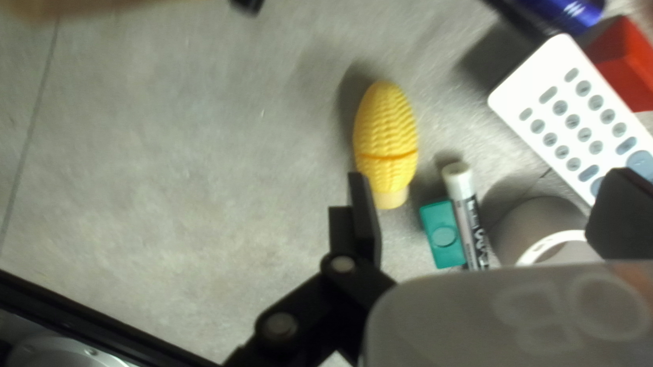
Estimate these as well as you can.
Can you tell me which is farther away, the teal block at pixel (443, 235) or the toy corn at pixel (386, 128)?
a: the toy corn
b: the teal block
b
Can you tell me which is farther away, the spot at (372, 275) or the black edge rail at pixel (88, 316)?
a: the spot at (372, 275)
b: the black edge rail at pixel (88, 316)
b
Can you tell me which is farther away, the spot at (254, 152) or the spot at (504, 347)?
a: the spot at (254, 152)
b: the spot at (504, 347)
a
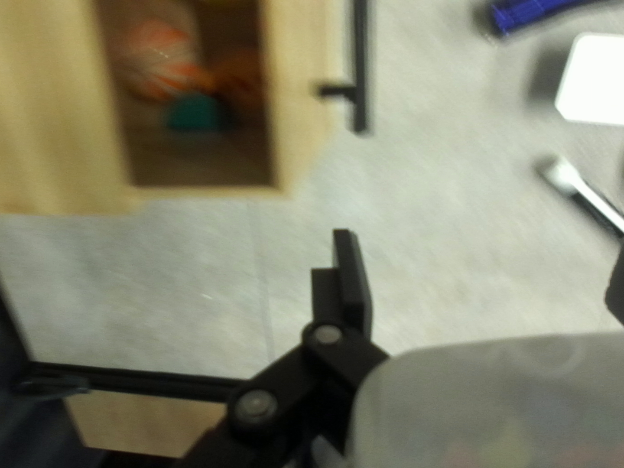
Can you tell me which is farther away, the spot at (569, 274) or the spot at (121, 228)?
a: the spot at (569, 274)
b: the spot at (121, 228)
b
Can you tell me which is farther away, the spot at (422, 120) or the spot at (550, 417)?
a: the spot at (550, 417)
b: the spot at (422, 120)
b
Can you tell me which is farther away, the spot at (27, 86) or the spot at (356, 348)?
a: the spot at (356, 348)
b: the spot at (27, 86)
b
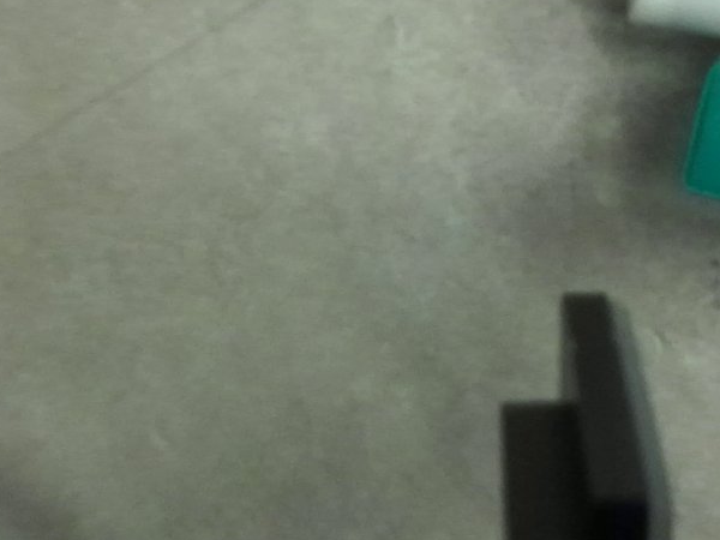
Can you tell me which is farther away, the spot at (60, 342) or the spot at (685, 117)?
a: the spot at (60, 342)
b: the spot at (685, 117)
a
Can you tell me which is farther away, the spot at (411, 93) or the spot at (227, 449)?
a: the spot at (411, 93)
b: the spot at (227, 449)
b
